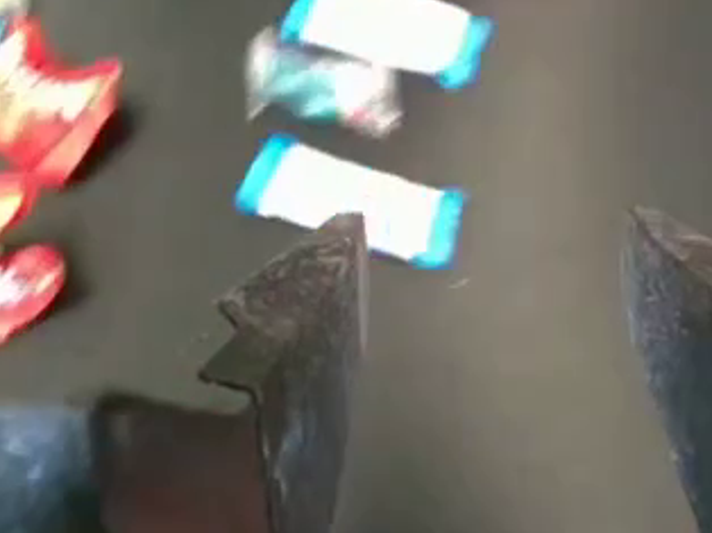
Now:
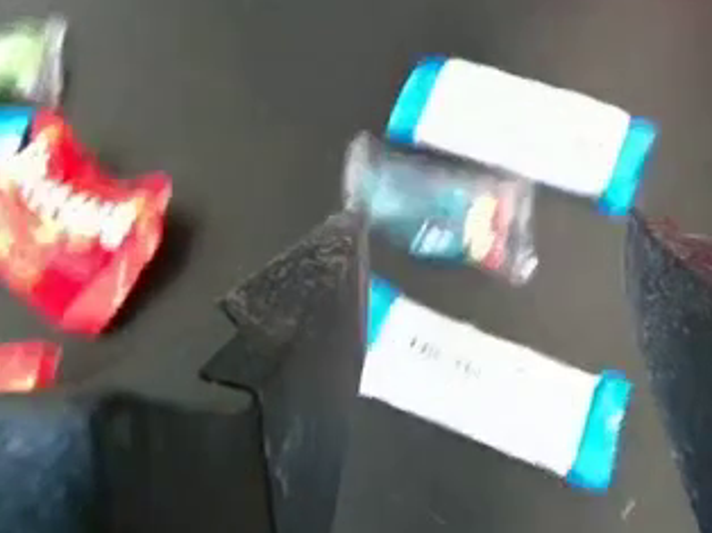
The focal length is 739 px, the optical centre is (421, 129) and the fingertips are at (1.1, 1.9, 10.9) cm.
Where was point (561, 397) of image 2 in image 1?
[413, 208]
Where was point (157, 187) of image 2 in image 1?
[108, 70]
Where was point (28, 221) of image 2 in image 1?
[5, 101]
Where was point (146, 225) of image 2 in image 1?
[99, 101]
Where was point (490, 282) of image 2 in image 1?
[360, 135]
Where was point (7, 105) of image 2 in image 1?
out of view
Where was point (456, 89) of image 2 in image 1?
[334, 3]
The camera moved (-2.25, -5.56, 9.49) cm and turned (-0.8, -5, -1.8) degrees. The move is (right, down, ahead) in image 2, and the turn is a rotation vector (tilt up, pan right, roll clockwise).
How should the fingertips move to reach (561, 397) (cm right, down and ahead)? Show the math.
Same point in image 1: (413, 208)
Lens distortion: small
Corrected for the turn = (413, 208) rotated by (0.8, 5, 1.8) degrees = (475, 198)
Shift in y = 198 - 397 = -199 px
Pixels from centre = 198 - 129 = 69 px
Depth = (focal length * move down - pixels from centre * move ahead) / shift = (739 * (-5.56) - 69 * 9.49) / (-199) = (-4108.84 - 654.81) / (-199) = -4763.65 / (-199) = 23.9 cm
Right of the camera = (x - centre x) * depth / focal length = (561 - 421) * 23.9 / 739 = 4.5 cm
Down from the camera = (y - centre y) * depth / focal length = (397 - 129) * 23.9 / 739 = 8.7 cm
Offset = (right, down, depth) - fingertips = (4.5, 8.7, 23.9) - (1.1, 1.9, 10.9) = (3.4, 6.8, 13.0) cm
Between the fingers? no
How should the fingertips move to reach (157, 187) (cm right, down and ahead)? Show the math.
Same point in image 1: (108, 70)
Lens distortion: small
Corrected for the turn = (108, 70) rotated by (0.8, 5, 1.8) degrees = (183, 53)
Shift in y = 53 - 187 = -134 px
Pixels from centre = 53 - 129 = -76 px
Depth = (focal length * move down - pixels from centre * move ahead) / shift = (739 * (-5.56) - (-76) * 9.49) / (-134) = (-4108.84 - (-721.24)) / (-134) = -3387.6 / (-134) = 25.3 cm
Right of the camera = (x - centre x) * depth / focal length = (157 - 421) * 25.3 / 739 = -9.0 cm
Down from the camera = (y - centre y) * depth / focal length = (187 - 129) * 25.3 / 739 = 2.0 cm
Offset = (right, down, depth) - fingertips = (-9.0, 2.0, 25.3) - (1.1, 1.9, 10.9) = (-10.1, 0.1, 14.4) cm
Between the fingers? no
